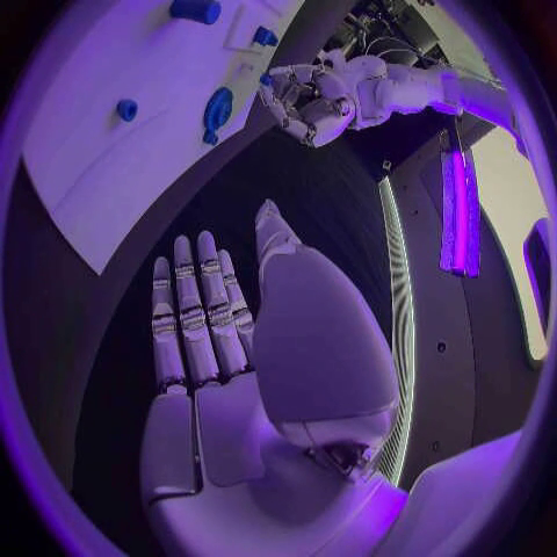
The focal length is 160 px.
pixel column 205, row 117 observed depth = 6.6 inches.
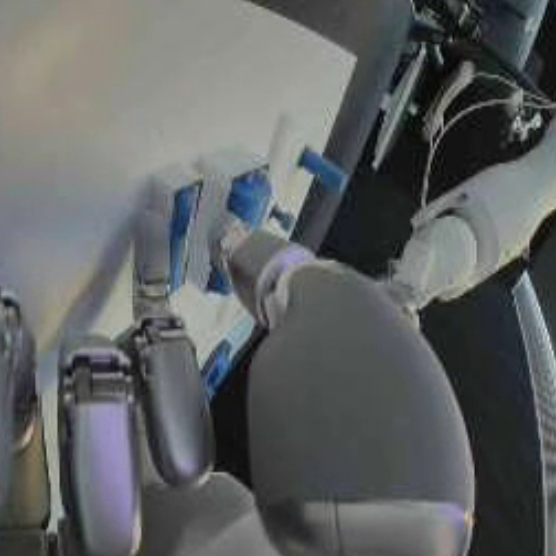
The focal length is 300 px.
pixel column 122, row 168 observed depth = 4.0 inches.
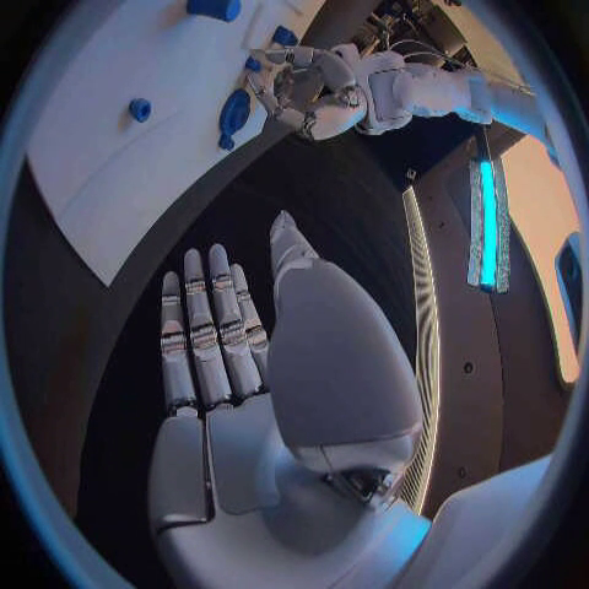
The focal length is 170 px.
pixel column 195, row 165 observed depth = 7.2 inches.
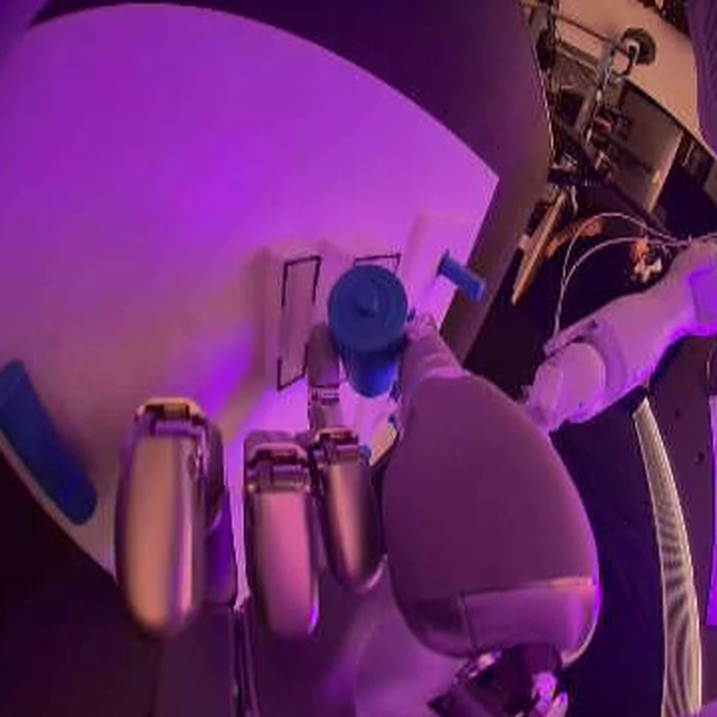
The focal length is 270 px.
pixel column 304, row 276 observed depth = 4.3 inches.
